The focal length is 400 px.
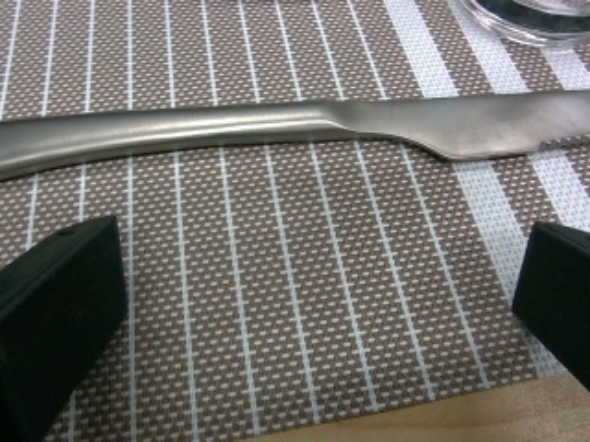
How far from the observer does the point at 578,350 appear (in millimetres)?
72

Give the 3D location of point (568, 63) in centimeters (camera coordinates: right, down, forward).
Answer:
(8.9, -5.1, 13.2)

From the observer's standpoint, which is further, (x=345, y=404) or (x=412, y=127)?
(x=412, y=127)

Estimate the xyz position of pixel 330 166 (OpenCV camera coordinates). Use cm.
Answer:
(1.0, -1.5, 11.1)

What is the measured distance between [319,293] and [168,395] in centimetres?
4.0

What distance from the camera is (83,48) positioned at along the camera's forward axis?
0.126 meters

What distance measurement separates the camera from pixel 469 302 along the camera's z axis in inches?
3.80

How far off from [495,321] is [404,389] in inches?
1.08

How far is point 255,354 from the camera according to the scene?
89 millimetres

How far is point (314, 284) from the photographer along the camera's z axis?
0.097 meters

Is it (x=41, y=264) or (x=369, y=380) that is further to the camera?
(x=369, y=380)

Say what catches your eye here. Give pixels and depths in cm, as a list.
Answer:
- striped placemat (279, 304): 9.4 cm

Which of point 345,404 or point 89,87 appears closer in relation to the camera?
point 345,404

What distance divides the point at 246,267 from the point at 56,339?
0.149ft

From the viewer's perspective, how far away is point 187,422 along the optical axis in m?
0.083

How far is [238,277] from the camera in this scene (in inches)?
3.80

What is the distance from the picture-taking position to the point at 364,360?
0.294 feet
